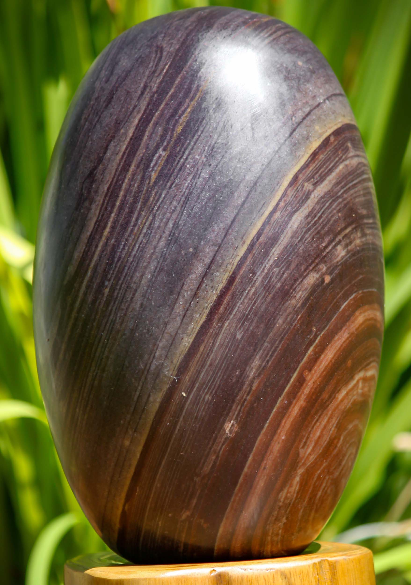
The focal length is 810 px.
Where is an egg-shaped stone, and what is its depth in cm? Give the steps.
Location: (210, 289)
Edge pixels: (205, 560), (214, 11)
Span in the image = √((214 - 205)² + (560 - 11)²) = 549 px
True span ≈ 14.8 cm
Depth = focal length · true span / span in the image = 810 · 14.8 / 549 = 21.8 cm
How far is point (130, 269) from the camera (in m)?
0.216
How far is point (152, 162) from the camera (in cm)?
21.9
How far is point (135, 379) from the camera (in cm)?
21.6
